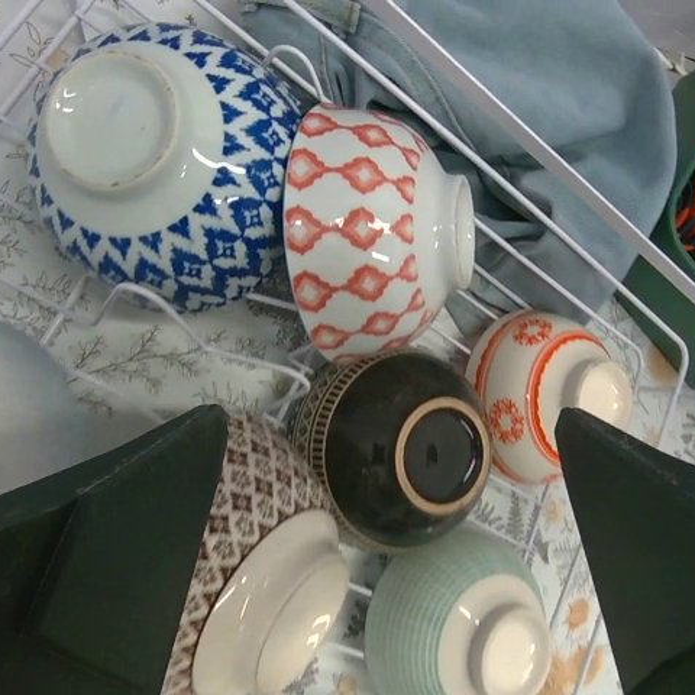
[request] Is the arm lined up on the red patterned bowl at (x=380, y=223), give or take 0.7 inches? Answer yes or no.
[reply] Yes.
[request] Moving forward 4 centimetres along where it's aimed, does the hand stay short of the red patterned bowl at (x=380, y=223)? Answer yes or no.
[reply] Yes.
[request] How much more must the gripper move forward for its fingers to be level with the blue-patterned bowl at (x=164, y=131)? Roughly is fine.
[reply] 9 centimetres.
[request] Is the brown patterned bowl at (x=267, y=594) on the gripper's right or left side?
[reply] Left.
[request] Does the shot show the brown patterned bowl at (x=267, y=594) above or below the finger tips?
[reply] Below.
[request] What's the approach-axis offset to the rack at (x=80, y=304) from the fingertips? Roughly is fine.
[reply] 11 centimetres.
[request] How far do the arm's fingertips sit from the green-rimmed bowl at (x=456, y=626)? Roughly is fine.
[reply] 18 centimetres.
